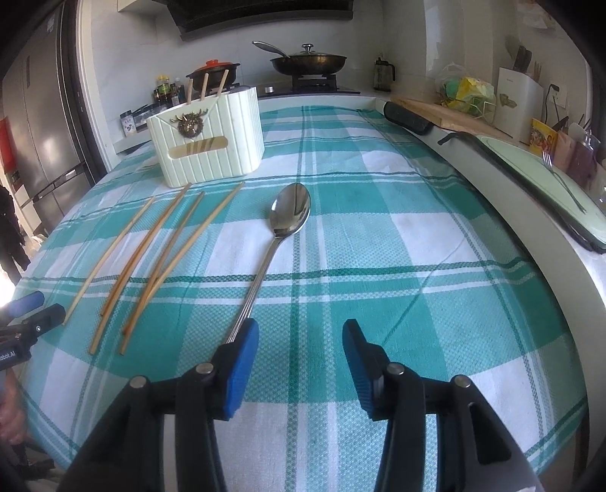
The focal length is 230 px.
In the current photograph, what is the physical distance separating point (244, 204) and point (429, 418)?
0.876 ft

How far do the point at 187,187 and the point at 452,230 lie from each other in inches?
13.74

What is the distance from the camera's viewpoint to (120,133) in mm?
657

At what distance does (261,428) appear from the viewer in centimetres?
10.3

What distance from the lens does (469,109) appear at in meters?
0.488

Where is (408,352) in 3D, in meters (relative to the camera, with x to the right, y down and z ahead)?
(0.070, 0.057, 0.129)

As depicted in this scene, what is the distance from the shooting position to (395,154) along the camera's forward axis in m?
0.344

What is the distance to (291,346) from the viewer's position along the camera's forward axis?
0.462ft

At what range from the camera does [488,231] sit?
0.651ft

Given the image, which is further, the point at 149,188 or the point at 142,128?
the point at 142,128

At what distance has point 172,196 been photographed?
298 mm

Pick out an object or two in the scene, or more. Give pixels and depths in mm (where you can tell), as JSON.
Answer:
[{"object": "fridge", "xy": [42, 125]}, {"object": "cutting board", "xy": [446, 110]}, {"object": "cream utensil holder", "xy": [208, 136], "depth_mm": 267}, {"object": "tray", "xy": [548, 186]}, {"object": "steel spoon", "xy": [277, 242], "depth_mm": 208}, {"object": "pan", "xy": [308, 63], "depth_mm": 640}]

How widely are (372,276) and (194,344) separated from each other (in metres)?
0.141

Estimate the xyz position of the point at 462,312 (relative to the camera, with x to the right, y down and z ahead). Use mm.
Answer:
(123, 38, 141)

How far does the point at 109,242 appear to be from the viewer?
24.0 centimetres

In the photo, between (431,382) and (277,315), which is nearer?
(431,382)

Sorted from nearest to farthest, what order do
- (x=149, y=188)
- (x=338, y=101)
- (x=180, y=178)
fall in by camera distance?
(x=180, y=178) → (x=149, y=188) → (x=338, y=101)
